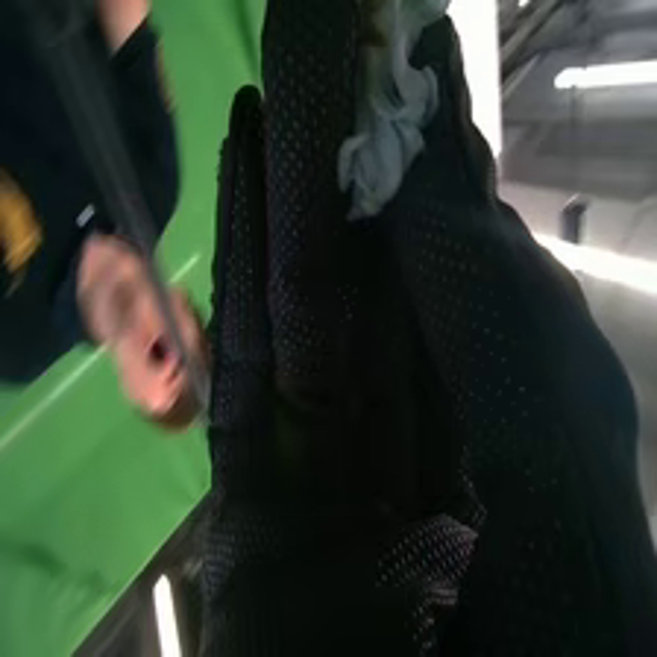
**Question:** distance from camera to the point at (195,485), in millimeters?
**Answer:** 1446 millimeters

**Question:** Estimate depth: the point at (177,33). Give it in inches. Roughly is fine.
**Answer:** 40 inches

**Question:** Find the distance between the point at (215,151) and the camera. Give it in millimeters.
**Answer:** 1122 millimeters

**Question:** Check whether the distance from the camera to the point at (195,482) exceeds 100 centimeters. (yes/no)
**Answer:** yes

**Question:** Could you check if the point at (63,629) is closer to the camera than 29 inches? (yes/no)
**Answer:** no

